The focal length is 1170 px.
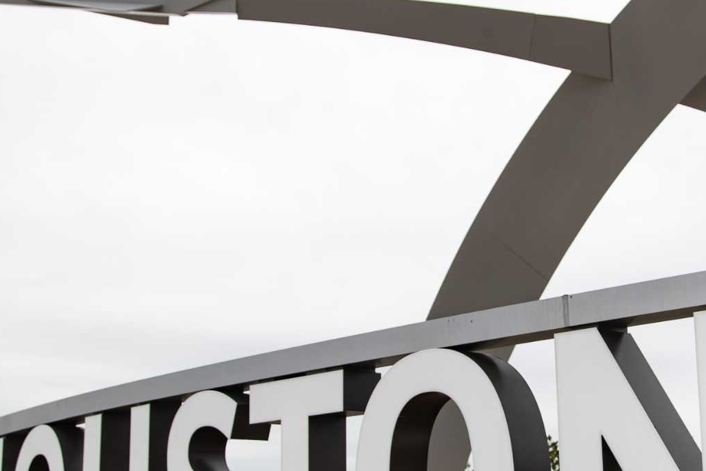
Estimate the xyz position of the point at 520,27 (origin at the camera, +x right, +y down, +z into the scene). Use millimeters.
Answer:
(1442, -1790, 10012)

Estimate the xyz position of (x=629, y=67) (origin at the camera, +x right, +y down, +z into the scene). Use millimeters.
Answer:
(2292, -1395, 9562)

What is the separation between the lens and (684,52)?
9194 mm

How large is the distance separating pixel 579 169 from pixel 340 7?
271cm

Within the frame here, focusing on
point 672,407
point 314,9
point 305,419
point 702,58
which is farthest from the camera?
point 314,9

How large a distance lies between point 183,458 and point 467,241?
4.15m

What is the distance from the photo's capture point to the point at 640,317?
18.2 ft

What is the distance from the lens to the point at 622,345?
5669 mm

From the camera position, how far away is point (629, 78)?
31.4 ft

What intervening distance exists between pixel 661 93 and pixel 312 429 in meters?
4.34

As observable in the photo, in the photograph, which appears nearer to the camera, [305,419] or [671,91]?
[305,419]

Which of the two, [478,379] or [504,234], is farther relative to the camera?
[504,234]

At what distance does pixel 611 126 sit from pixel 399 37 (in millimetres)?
2203

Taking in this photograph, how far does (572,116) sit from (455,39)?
130 centimetres

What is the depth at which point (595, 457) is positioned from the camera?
217 inches

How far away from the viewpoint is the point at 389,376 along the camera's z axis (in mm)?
6470

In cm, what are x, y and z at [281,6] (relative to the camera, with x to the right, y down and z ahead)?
(-67, -215, 1108)

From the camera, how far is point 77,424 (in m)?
9.55

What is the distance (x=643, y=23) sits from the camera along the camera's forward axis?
942 cm

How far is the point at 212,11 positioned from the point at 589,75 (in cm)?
373

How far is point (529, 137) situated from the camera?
10339mm

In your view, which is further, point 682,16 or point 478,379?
point 682,16

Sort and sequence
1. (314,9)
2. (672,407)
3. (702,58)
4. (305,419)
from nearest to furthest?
(672,407) < (305,419) < (702,58) < (314,9)
